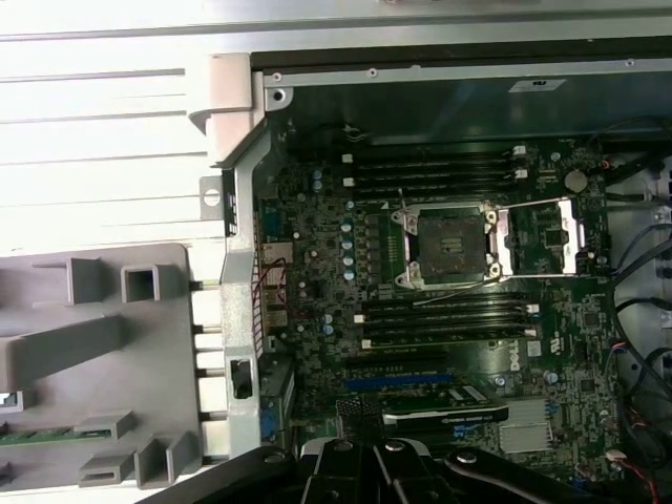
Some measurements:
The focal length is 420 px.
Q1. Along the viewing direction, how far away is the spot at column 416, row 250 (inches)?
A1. 14.2in.

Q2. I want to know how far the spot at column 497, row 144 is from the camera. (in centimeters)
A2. 36.5cm.

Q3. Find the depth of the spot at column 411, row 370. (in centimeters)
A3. 36.1cm.

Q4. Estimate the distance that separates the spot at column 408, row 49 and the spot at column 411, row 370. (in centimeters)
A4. 25.4cm.

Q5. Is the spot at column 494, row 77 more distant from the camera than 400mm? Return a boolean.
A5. False

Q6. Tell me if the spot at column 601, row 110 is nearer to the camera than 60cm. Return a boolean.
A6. True

